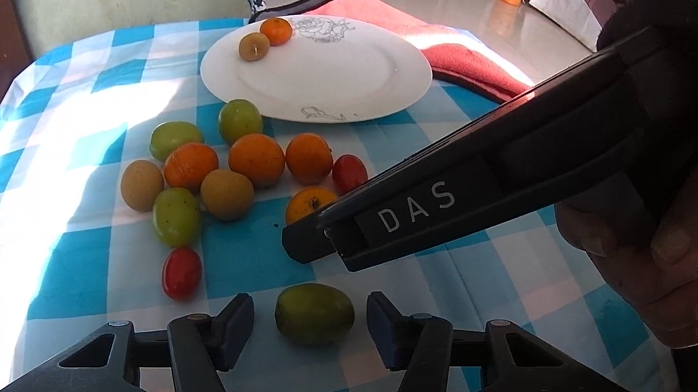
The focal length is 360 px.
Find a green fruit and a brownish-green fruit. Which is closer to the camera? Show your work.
Green fruit: pixel (311, 313), depth ≈ 14.6 cm
Brownish-green fruit: pixel (225, 191), depth ≈ 18.6 cm
Compare the depths: 14.6 < 18.6
Closer: green fruit
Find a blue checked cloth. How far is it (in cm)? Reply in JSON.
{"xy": [38, 254], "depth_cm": 17.4}
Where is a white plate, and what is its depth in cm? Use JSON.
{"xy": [340, 69], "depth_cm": 30.4}
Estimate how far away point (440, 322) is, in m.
0.096
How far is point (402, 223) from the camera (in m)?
0.083
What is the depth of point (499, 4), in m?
1.728
